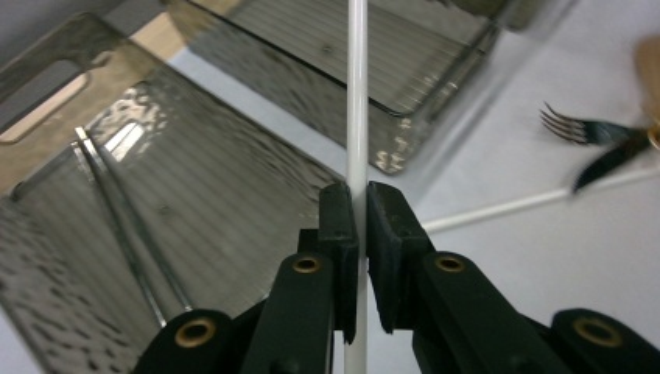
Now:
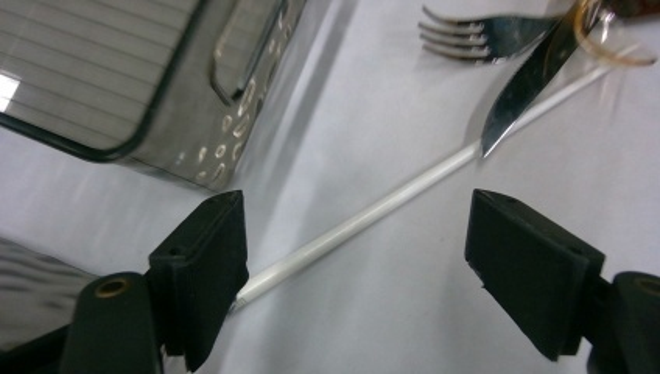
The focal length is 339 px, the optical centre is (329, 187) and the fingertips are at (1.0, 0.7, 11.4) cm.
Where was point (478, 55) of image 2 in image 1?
[579, 140]
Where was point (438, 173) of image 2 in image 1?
[536, 199]
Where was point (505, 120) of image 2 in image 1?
[590, 179]
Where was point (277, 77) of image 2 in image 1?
[442, 122]
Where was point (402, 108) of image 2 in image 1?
[519, 157]
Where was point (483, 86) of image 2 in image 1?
[578, 157]
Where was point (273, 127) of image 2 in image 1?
[434, 149]
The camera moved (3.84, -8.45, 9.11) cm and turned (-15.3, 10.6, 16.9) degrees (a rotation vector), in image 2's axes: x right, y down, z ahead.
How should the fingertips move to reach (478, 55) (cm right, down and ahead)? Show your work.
In image 1: (579, 140)
Lens distortion: small
With the camera's turn undone = (579, 140) rotated by (15.3, -10.6, -16.9) degrees = (476, -10)
Shift in y = -10 - 55 = -65 px
Pixels from centre = -10 - 187 = -197 px
Depth = (focal length * move down - pixels from centre * move ahead) / shift = (339 * (-8.45) - (-197) * 9.11) / (-65) = (-2864.55 - (-1794.67)) / (-65) = -1069.88 / (-65) = 16.5 cm
Right of the camera = (x - centre x) * depth / focal length = (478 - 329) * 16.5 / 339 = 7.3 cm
Down from the camera = (y - centre y) * depth / focal length = (55 - 187) * 16.5 / 339 = -6.4 cm
Offset = (right, down, depth) - fingertips = (7.3, -6.4, 16.5) - (1.0, 0.7, 11.4) = (6.3, -7.1, 5.1) cm
Would closing now pinch that exact spot? no
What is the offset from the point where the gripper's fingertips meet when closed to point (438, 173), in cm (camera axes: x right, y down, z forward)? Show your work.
In image 1: (536, 199)
Lens distortion: small
With the camera's turn undone = (536, 199) rotated by (15.3, -10.6, -16.9) degrees = (448, 61)
Shift in y = 61 - 173 = -112 px
Pixels from centre = 61 - 187 = -126 px
Depth = (focal length * move down - pixels from centre * move ahead) / shift = (339 * (-8.45) - (-126) * 9.11) / (-112) = (-2864.55 - (-1147.86)) / (-112) = -1716.69 / (-112) = 15.3 cm
Right of the camera = (x - centre x) * depth / focal length = (438 - 329) * 15.3 / 339 = 4.9 cm
Down from the camera = (y - centre y) * depth / focal length = (173 - 187) * 15.3 / 339 = -0.6 cm
Offset = (right, down, depth) - fingertips = (4.9, -0.6, 15.3) - (1.0, 0.7, 11.4) = (3.9, -1.3, 3.9) cm
Would closing now pinch that exact spot? no
